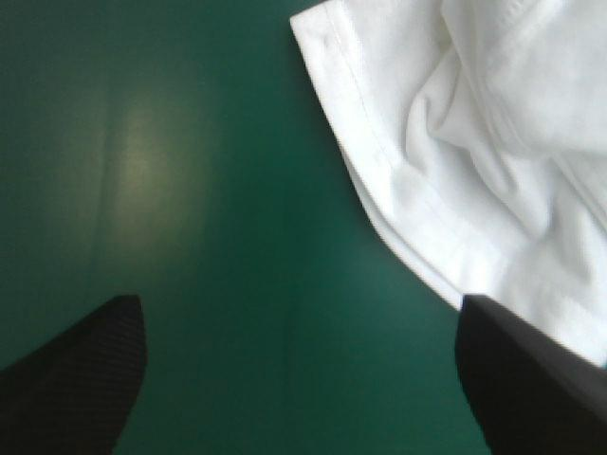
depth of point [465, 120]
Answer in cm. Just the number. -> 18.8
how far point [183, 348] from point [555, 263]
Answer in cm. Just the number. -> 16.6
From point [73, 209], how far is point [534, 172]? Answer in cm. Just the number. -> 19.3
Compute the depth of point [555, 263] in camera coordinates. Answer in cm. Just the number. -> 20.0
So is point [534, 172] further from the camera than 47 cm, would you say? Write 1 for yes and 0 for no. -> 0
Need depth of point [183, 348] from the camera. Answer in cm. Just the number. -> 21.3
